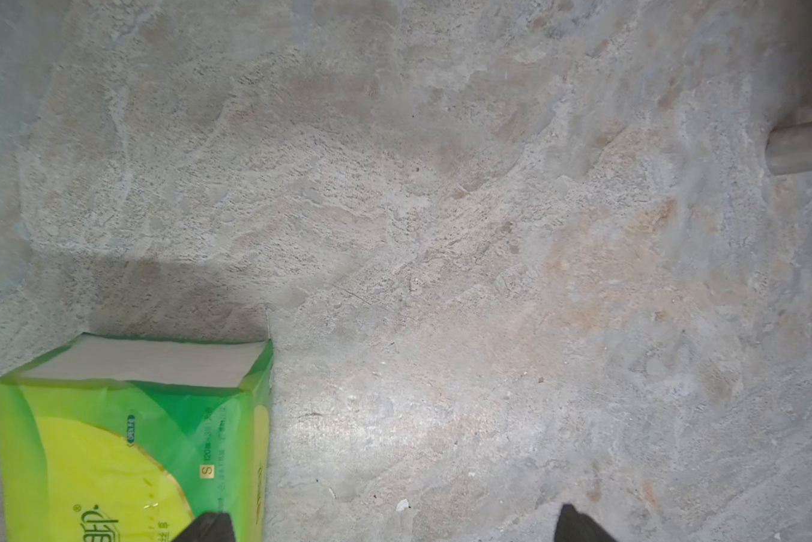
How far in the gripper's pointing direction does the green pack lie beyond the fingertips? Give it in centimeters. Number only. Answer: 5.8
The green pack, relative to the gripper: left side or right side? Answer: left
